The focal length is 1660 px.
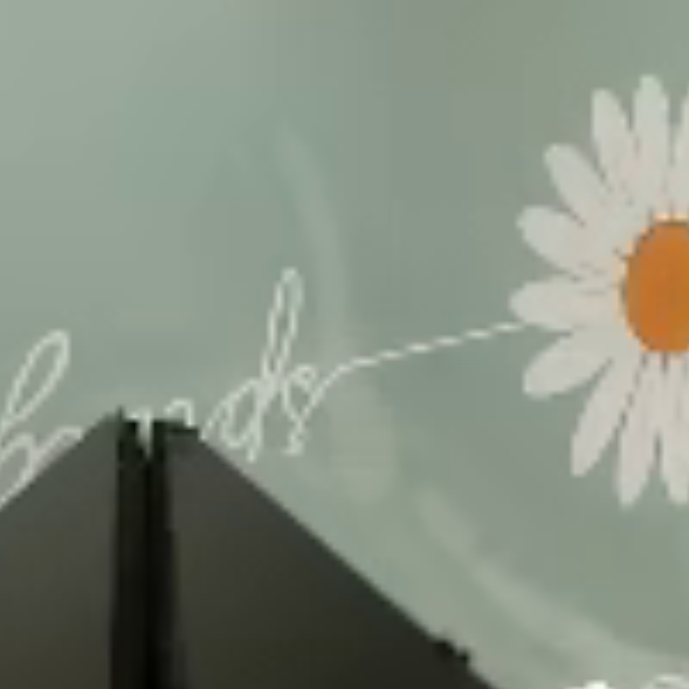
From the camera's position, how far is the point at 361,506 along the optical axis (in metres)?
0.419

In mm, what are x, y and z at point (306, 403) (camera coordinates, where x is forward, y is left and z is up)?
(405, 9, -14)

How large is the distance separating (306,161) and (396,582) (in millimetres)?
111

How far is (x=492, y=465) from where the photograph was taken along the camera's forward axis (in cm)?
44.5

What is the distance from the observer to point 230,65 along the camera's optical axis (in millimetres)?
382

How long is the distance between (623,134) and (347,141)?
96 millimetres

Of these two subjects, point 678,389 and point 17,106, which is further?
point 678,389

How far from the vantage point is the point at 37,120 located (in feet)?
1.160

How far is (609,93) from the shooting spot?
1.506 feet

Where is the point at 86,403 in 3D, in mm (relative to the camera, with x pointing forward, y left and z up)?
(367, 57, -13)

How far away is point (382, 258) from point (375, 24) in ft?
0.191

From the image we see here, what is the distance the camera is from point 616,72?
46.0cm

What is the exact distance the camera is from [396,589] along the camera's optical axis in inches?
16.88

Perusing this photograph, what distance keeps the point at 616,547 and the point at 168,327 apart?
163mm

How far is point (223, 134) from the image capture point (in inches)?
15.08

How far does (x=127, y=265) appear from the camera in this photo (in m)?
0.370

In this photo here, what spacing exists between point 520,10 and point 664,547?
16.1 cm

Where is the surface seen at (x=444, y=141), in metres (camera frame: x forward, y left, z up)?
(0.424, -0.025, 0.052)

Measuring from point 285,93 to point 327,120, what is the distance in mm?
14
